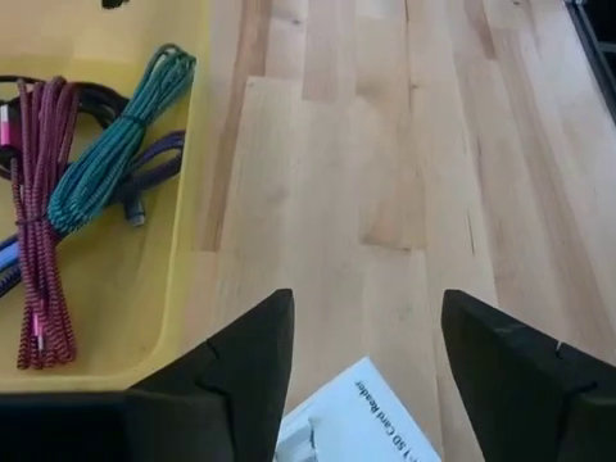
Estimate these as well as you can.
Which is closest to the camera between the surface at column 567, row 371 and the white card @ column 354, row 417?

The surface at column 567, row 371.

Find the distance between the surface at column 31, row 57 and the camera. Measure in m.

0.32 metres.

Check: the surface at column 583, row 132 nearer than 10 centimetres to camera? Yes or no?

No.

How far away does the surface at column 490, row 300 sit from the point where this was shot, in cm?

26 centimetres.

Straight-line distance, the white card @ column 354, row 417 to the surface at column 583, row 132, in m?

0.31 metres.

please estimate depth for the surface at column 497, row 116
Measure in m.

0.34 metres.

